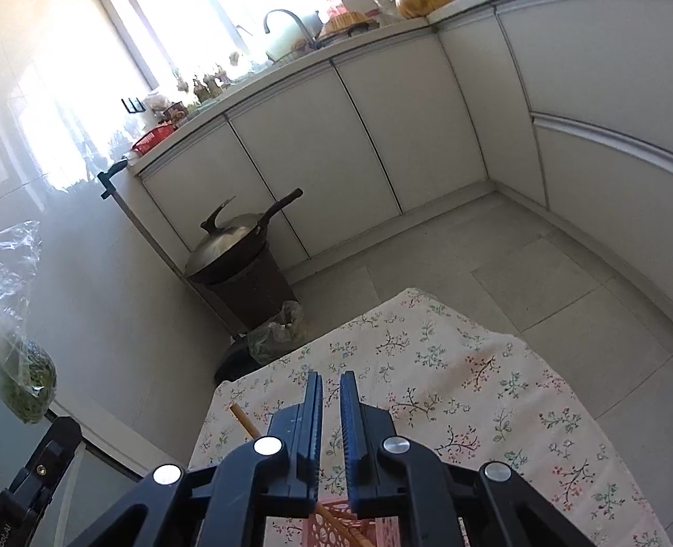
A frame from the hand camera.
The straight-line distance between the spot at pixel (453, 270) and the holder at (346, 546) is 880 mm.
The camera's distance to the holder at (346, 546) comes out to 231 mm.
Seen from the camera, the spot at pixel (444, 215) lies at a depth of 1264 mm.
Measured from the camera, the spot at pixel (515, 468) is 264 mm away.
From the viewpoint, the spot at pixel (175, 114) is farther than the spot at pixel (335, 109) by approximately 362 mm.
